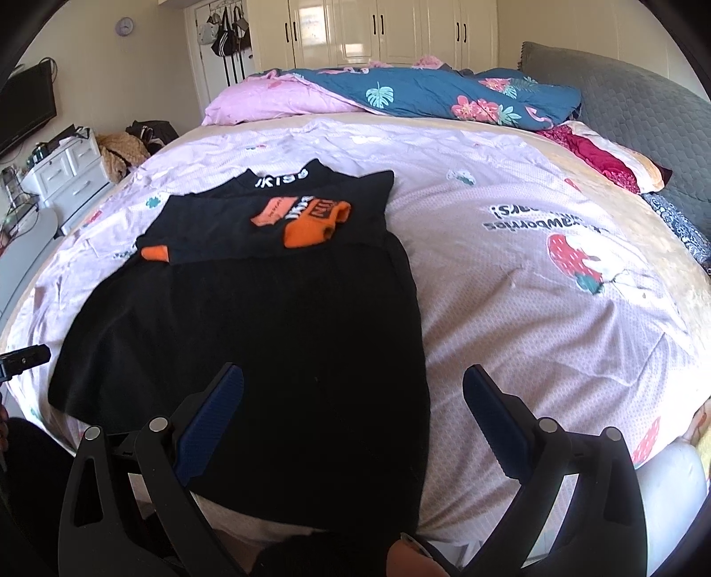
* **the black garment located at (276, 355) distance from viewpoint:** 189 millimeters.
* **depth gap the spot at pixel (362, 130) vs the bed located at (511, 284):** 380 millimeters.
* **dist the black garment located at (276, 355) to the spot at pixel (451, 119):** 1074 millimeters.
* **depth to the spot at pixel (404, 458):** 136 millimeters.
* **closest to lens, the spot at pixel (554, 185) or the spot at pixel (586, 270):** The spot at pixel (586, 270).
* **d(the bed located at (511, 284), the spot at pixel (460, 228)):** 120 millimeters.
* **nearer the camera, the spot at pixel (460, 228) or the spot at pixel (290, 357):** The spot at pixel (290, 357).
